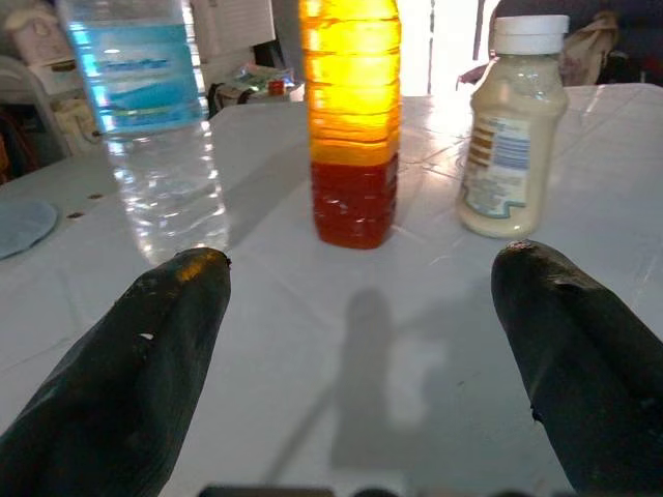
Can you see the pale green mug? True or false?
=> false
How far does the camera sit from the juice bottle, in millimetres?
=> 244 mm
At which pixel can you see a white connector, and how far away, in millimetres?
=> not in frame
